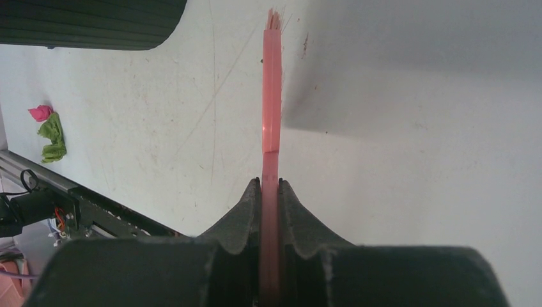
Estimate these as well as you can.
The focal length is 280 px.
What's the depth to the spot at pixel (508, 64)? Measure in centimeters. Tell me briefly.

From the lens, the spot at pixel (508, 64) is about 19.2cm away.

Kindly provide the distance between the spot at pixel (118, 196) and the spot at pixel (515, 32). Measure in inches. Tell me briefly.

The distance from the spot at pixel (118, 196) to the spot at pixel (515, 32) is 21.5in.

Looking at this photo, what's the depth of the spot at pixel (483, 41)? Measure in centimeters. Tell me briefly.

The spot at pixel (483, 41) appears at a camera distance of 19.6cm.

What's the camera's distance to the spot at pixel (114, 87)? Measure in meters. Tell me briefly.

The estimated depth of the spot at pixel (114, 87) from the camera is 0.423m.

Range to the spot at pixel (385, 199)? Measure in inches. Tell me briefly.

The estimated depth of the spot at pixel (385, 199) from the camera is 9.9in.

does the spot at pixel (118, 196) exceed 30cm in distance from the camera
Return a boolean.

true

